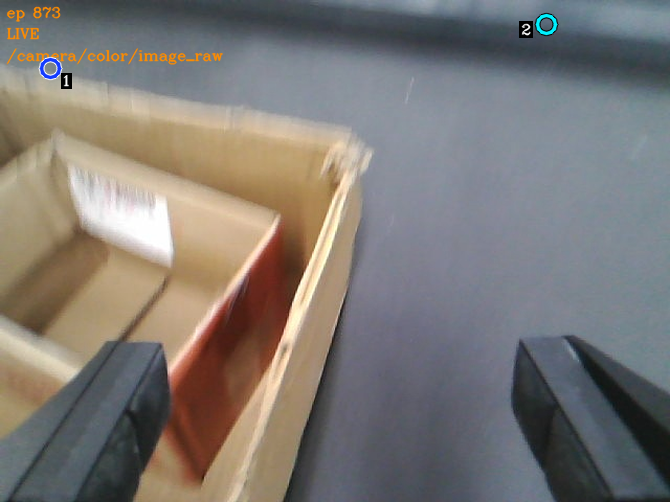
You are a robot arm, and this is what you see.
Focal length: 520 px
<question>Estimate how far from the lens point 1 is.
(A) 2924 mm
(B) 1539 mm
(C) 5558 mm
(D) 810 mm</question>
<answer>D</answer>
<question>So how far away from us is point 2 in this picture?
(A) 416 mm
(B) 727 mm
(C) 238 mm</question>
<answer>B</answer>
